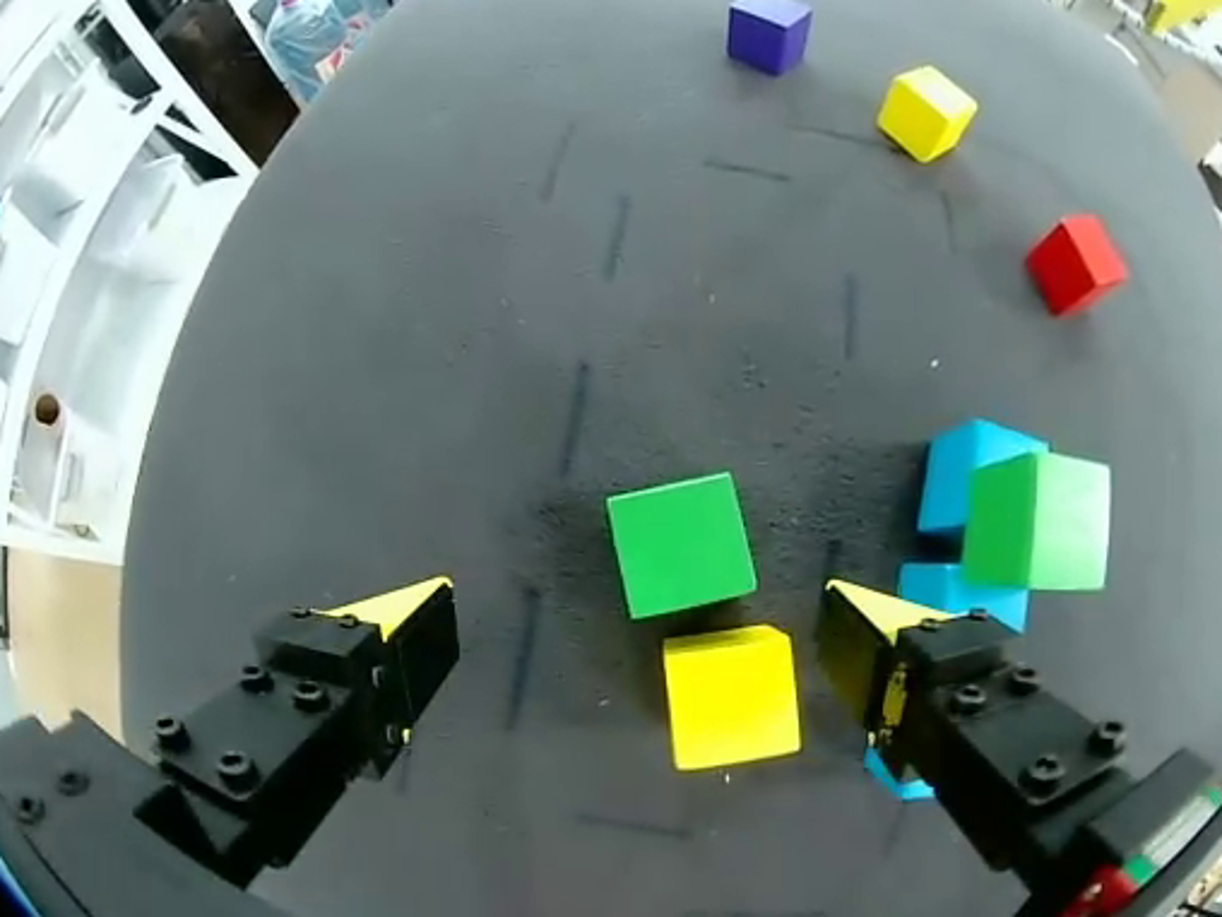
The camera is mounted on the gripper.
In the real world, how wide is the green cube?
A: 0.4 cm
B: 3.1 cm
C: 0.8 cm
D: 1.6 cm
B
